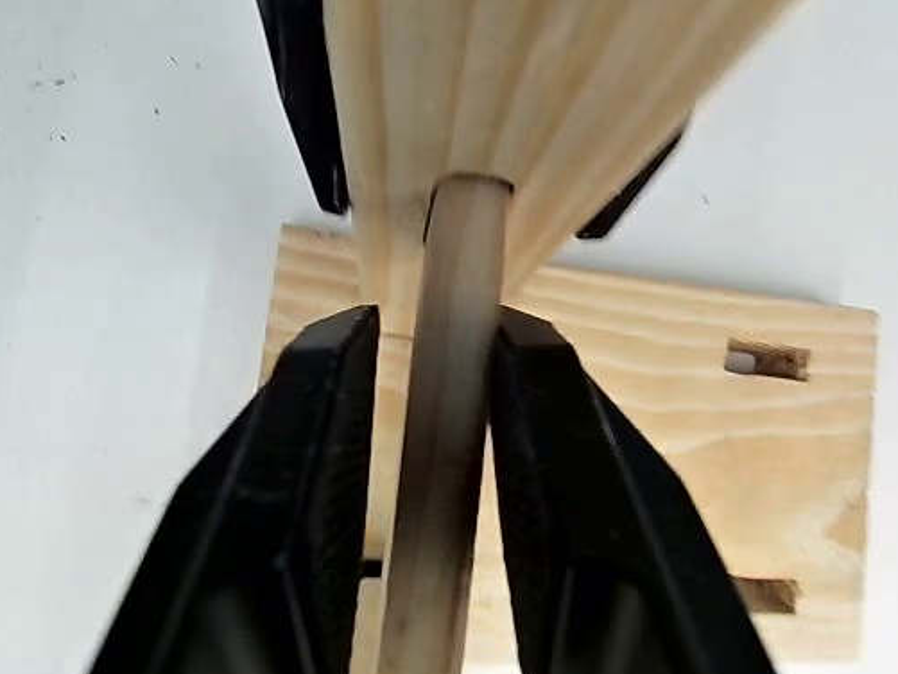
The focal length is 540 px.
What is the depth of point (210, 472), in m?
0.063
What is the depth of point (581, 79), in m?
0.073
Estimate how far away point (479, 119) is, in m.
0.080
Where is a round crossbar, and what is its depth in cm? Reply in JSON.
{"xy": [436, 466], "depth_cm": 8.4}
